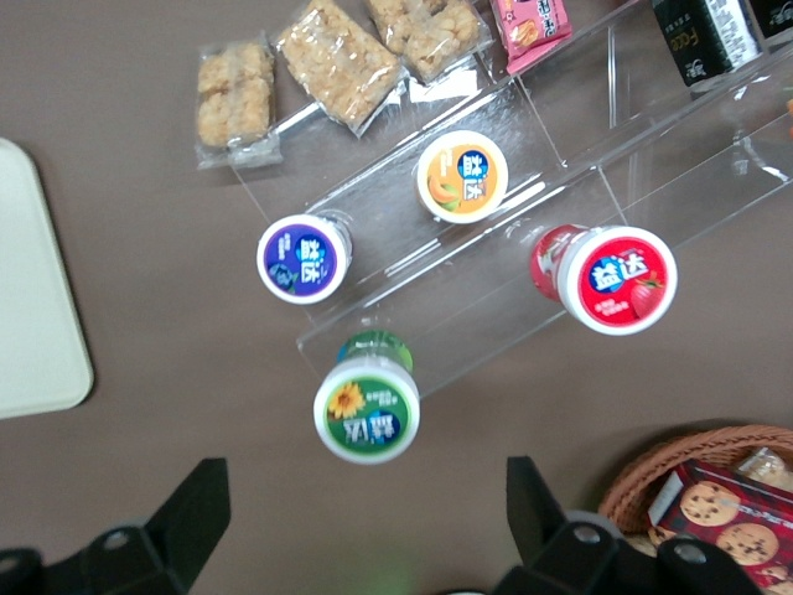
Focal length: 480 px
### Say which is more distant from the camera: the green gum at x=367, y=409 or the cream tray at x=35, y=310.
The cream tray

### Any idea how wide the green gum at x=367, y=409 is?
5.3 centimetres

